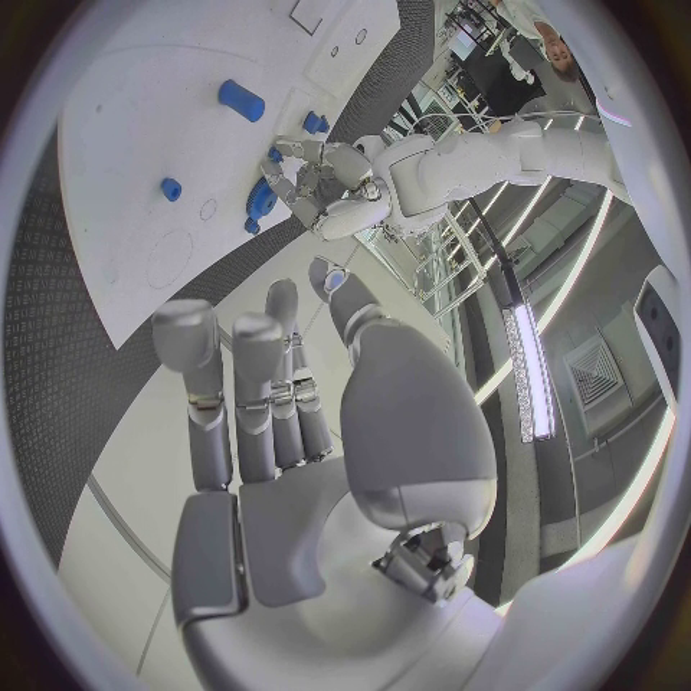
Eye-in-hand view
Measured in 3D, the distance from the spot at pixel 482,330 to the spot at pixel 233,254 is 287 cm.
In this image, the depth of the spot at pixel 452,331 is roughly 241 cm.
The distance from the camera to the spot at pixel 482,330 is 220 cm.
The spot at pixel 233,254 appears at a camera distance of 30 cm.
The camera depth at the spot at pixel 172,239 is 15 cm.
The depth of the spot at pixel 490,372 is 186 cm.
The z-distance from the camera to the spot at pixel 202,294 is 28 cm.
